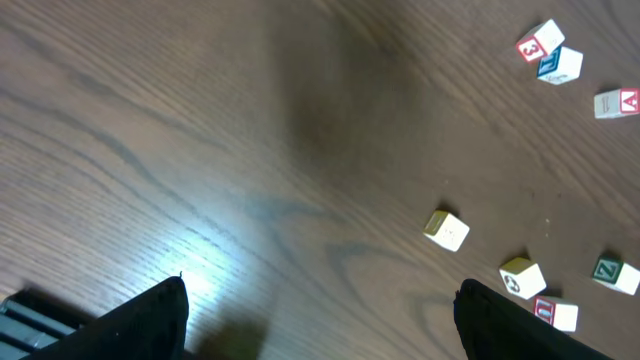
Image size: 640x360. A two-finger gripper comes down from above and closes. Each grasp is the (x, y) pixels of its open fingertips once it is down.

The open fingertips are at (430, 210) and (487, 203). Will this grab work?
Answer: No

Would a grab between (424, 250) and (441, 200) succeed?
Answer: Yes

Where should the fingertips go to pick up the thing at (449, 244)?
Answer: [[410, 236], [469, 233]]

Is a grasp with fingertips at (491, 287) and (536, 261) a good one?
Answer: Yes

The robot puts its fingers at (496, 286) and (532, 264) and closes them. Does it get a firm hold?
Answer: Yes

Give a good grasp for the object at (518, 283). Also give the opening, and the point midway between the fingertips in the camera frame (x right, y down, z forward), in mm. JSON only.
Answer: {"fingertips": [[506, 246], [527, 302]], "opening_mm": 75, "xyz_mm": [230, 111, 381]}

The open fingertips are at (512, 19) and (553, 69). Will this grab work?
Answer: No

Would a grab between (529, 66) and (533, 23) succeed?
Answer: Yes

